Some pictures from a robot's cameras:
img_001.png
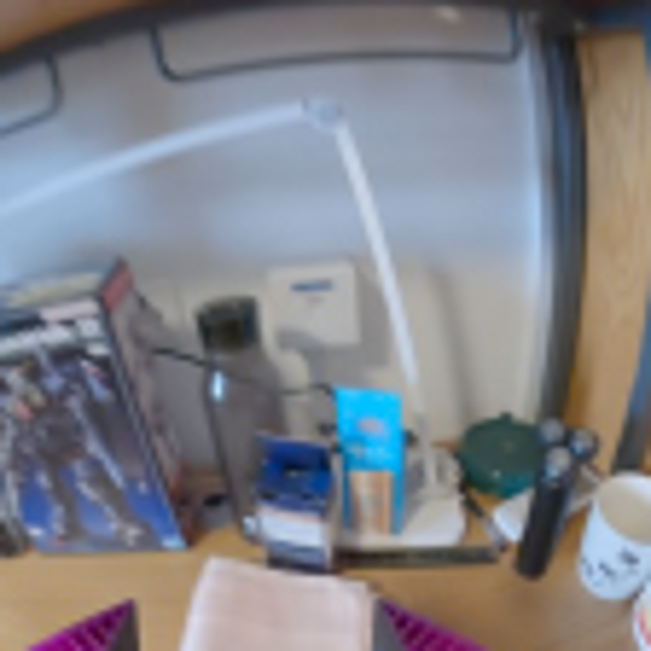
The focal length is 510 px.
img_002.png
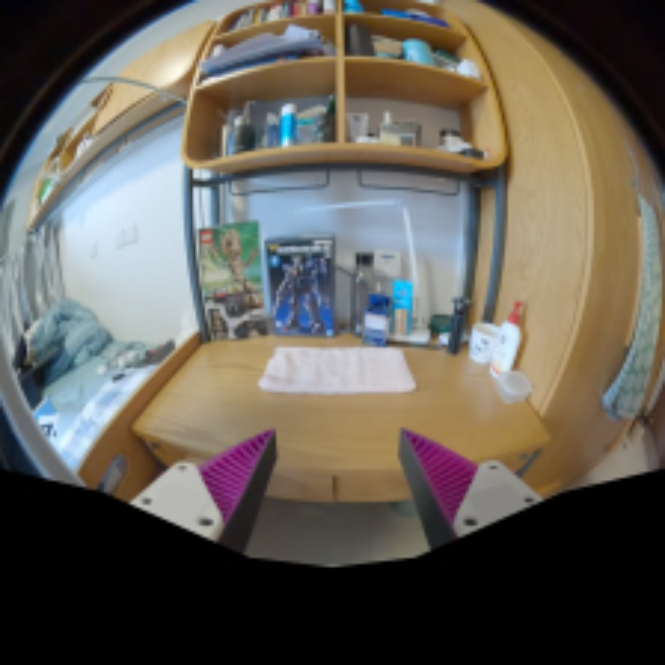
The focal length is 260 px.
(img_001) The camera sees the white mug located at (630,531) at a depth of 38 cm.
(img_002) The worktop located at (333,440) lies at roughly 44 cm from the camera.
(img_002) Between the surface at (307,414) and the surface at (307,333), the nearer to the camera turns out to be the surface at (307,414).
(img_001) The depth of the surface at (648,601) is 33 cm.
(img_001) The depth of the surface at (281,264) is 56 cm.
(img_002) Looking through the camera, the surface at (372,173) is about 73 cm away.
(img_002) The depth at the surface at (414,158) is 52 cm.
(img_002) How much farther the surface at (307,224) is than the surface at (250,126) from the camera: 33 cm.
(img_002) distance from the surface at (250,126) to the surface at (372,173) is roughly 42 cm
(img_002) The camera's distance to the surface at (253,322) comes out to 80 cm.
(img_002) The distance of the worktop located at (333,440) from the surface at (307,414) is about 9 cm.
